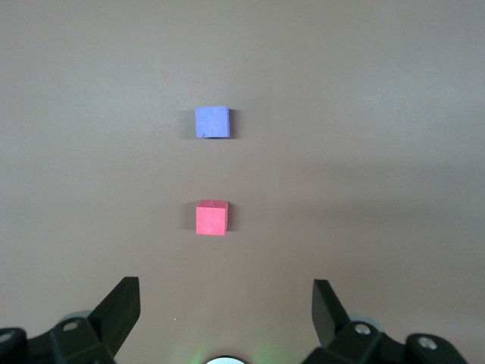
What gripper opening do I need for the block at (211, 214)? I need it in cm. Digits only.
Answer:
6.3
distance from camera to the block at (211, 214)? I need it in cm. Digits only.
Answer:
60.2
